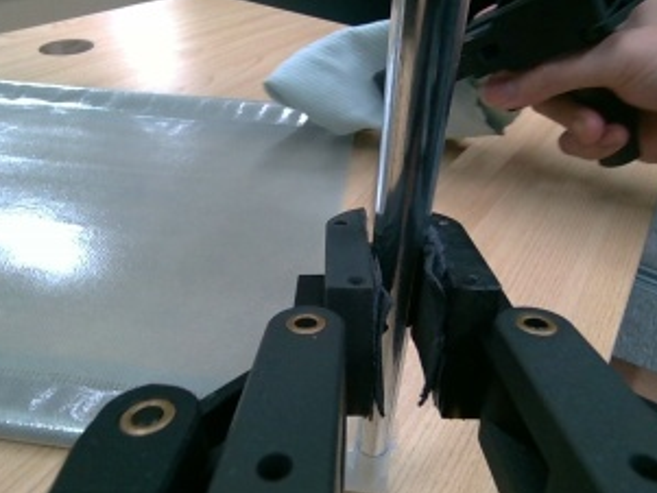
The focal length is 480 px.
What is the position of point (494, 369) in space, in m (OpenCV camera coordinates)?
(0.027, 0.020, 0.075)

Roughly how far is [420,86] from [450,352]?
0.146 ft

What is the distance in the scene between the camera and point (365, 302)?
79 millimetres

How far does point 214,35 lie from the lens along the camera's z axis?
1.662 ft

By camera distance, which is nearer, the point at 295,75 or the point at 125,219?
the point at 125,219

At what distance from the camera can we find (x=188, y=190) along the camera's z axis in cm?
28.1

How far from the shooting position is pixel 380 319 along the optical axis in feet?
0.295

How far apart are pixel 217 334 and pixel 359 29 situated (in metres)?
0.196

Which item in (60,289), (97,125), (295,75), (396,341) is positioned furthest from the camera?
(97,125)

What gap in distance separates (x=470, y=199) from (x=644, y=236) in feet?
0.320

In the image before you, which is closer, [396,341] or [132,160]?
[396,341]

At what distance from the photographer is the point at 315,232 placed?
0.254m

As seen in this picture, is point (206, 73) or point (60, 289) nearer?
point (60, 289)

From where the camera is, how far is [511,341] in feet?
0.226

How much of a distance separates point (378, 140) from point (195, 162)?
12.6 centimetres

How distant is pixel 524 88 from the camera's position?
0.237 m

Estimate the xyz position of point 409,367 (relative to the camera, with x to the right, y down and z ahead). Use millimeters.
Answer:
(32, 48, 187)

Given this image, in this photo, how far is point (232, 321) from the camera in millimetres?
206

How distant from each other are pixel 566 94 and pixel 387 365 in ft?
0.694

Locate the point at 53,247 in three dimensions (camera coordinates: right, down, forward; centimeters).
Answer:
(-13.8, 0.1, 24.1)

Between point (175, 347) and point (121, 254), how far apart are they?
0.070 m

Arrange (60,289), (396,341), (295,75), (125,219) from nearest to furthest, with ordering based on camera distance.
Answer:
(396,341) → (60,289) → (125,219) → (295,75)

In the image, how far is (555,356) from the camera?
0.065 m
